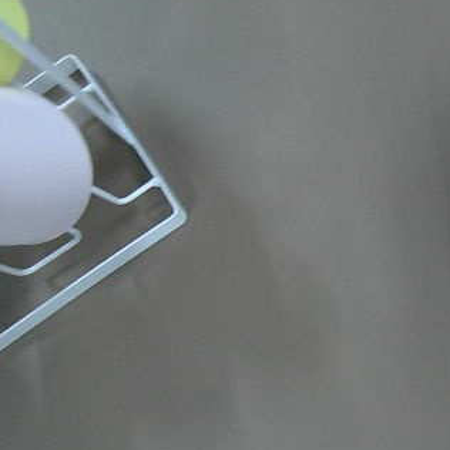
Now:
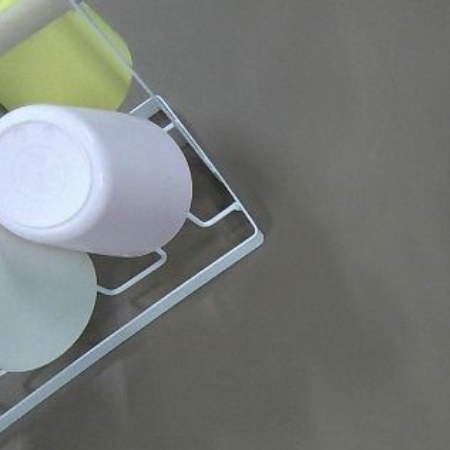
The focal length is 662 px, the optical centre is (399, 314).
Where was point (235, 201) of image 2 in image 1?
[154, 177]
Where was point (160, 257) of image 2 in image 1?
[72, 236]
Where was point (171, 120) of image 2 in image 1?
[88, 82]
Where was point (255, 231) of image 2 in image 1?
[175, 210]
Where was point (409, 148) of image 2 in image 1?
[344, 123]
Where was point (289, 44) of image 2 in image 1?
[220, 0]
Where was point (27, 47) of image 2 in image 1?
out of view
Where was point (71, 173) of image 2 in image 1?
out of view
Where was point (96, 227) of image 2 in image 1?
out of view
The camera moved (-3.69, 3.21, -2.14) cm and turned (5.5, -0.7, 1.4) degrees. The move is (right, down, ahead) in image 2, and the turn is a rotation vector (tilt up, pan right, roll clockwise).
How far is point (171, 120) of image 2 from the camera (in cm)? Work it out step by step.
In image 1: (88, 82)
Lens distortion: small
Without the rotation = (88, 82) rotated by (-5.5, 0.7, -1.4) degrees = (102, 160)
Shift in x = 102 - 171 = -69 px
Pixels from centre = 102 - 399 = -297 px
Depth = (focal length × move right - pixels from centre × move ahead) / shift = (662 × (-3.69) - (-297) × (-2.14)) / (-69) = (-2442.78 - 635.58) / (-69) = -3078.36 / (-69) = 44.6 cm
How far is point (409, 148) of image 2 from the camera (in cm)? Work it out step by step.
In image 1: (344, 123)
Lens distortion: small
Without the rotation = (344, 123) rotated by (-5.5, 0.7, -1.4) degrees = (350, 192)
Shift in x = 350 - 409 = -59 px
Pixels from centre = 350 - 399 = -49 px
Depth = (focal length × move right - pixels from centre × move ahead) / shift = (662 × (-3.69) - (-49) × (-2.14)) / (-59) = (-2442.78 - 104.86) / (-59) = -2547.64 / (-59) = 43.2 cm
